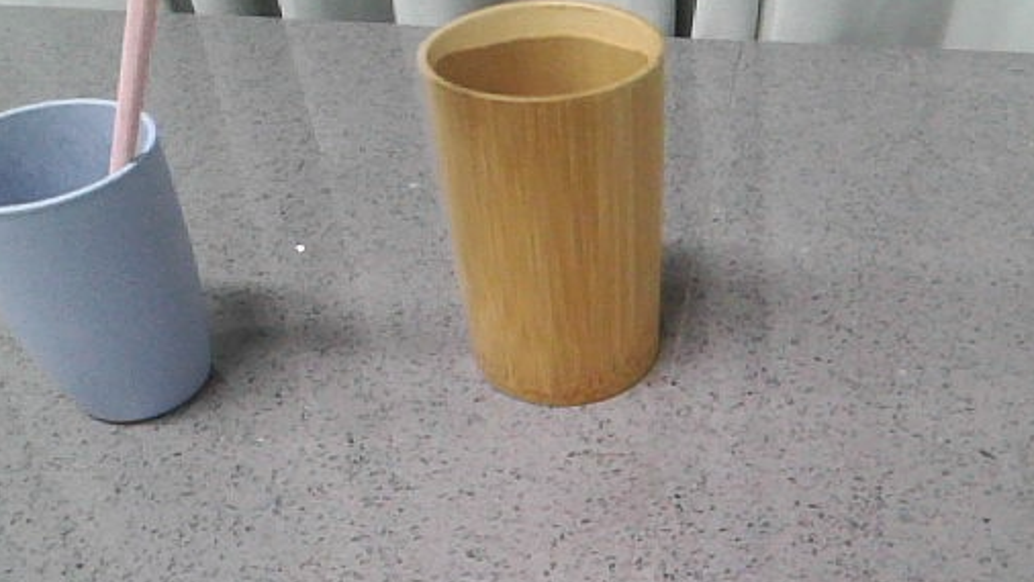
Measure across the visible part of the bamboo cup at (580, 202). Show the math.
True size ≈ 7.7 cm
Edge pixels: (446, 202), (661, 202)
Size in pixels = 661 - 446 = 215 px
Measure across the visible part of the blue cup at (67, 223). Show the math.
True size ≈ 11.8 cm
Edge pixels: (38, 105), (118, 422)
Size in pixels = √((118 - 38)² + (422 - 105)²) = 327 px
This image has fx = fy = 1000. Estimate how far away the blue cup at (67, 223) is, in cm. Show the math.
Distance from the camera = focal length · true size / size in pixels = 1000 · 11.8 / 327 = 36.1 cm
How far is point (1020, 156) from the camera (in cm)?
52.8
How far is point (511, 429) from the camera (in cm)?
38.7
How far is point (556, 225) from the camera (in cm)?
33.6
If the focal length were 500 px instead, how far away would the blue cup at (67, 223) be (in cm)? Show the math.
Distance from the camera = focal length · true size / size in pixels = 500 · 11.8 / 327 = 18.0 cm
